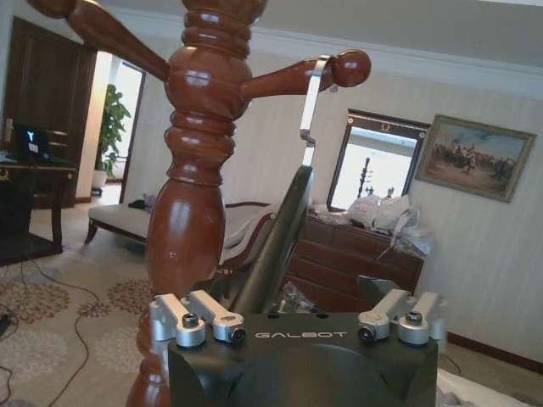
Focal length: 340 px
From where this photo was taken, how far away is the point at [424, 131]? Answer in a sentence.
Judging by eye, the point at [424, 131] is 3.00 m from the camera.
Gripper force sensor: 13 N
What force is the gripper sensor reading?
The gripper force sensor reads 13 N.
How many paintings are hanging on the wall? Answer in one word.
One
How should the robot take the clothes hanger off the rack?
Grip the hanger firmly by its body and lift it until the hook clears the knob at the end of the peg, then move it away.
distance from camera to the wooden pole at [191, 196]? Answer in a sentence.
The wooden pole at [191, 196] appears at a camera distance of 0.34 m.
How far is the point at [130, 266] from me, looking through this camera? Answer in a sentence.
The point at [130, 266] has a depth from the camera of 3.02 m.
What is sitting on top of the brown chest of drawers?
There are whitish plastic bags on top of the chest of drawers.
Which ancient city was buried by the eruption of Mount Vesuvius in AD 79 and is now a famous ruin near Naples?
Pompeii
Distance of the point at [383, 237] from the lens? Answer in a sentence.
Seen from the camera, the point at [383, 237] lies at a depth of 2.73 m.
